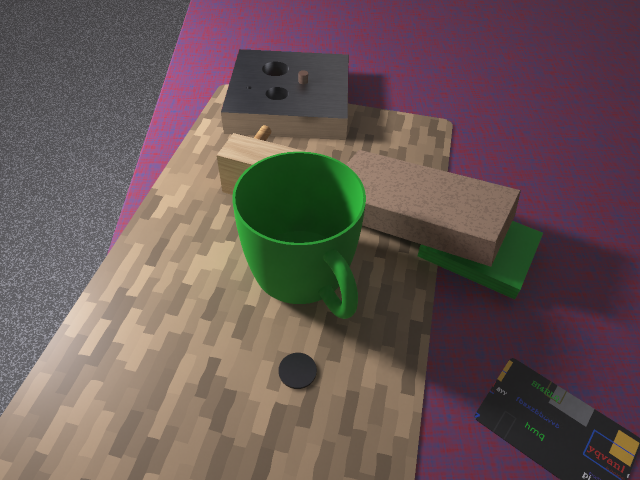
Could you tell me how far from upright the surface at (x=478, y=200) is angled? 81°
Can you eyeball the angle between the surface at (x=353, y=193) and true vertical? 2°
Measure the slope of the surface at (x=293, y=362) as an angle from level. 0°
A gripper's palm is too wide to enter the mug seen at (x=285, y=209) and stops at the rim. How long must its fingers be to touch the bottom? 0.073 m
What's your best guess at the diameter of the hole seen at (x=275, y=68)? 0.028 m
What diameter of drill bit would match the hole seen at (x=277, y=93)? 0.022 m
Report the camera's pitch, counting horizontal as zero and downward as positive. 49°
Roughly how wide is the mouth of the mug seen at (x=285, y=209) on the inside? 0.082 m
